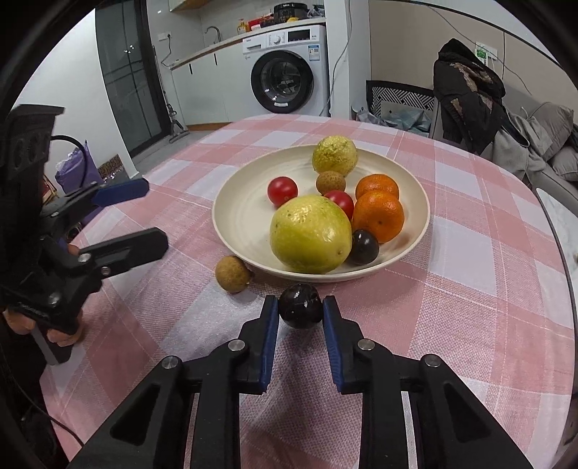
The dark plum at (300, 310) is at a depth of 11.9 cm.
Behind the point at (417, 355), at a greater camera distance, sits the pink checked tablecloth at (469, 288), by 2.4 cm.
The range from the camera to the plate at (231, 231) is 19.2 cm.
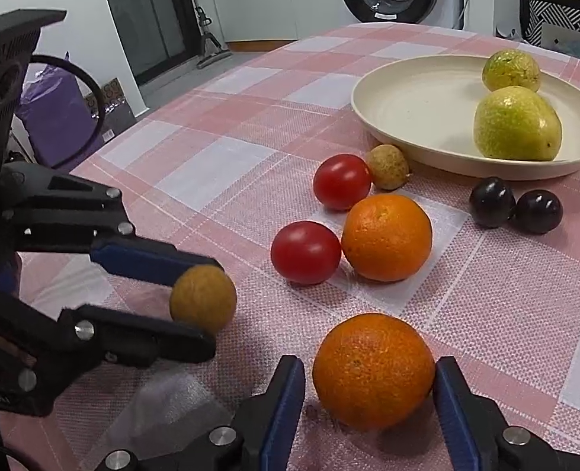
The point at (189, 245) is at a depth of 22.0 cm.
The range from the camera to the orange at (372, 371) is 10.3 cm.
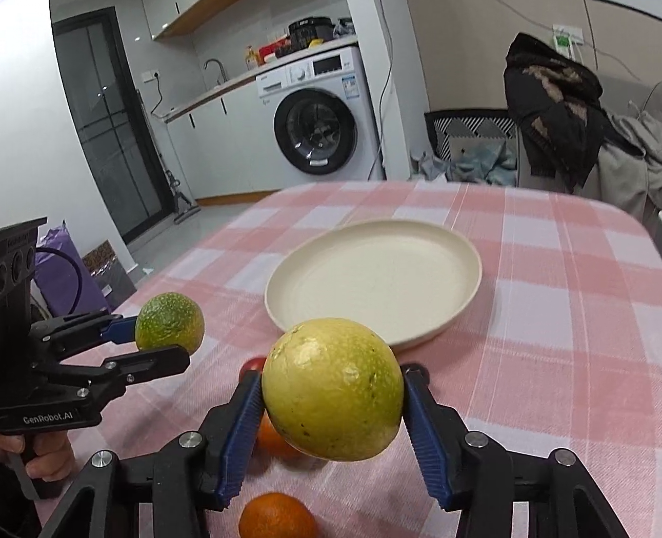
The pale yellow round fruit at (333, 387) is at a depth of 9.3 cm.
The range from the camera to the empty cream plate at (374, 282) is 30.8 cm.
